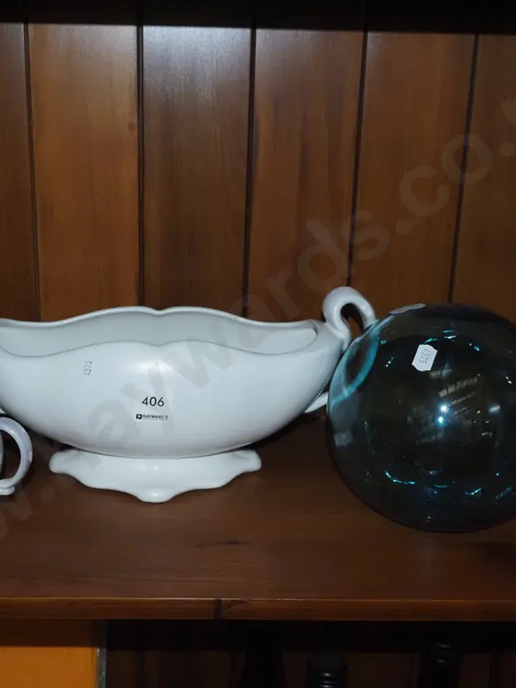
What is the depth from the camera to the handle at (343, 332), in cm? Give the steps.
Edges: (341, 286), (322, 407)
Actual size across the line of sight ≈ 9.8 cm
Size in pixels = √((341 − 322)² + (407 − 286)²) = 122 px
Focal length ≈ 850 px
Distance from the camera = focal length × actual size / size in pixels = 850 × 9.8 / 122 = 68.3 cm
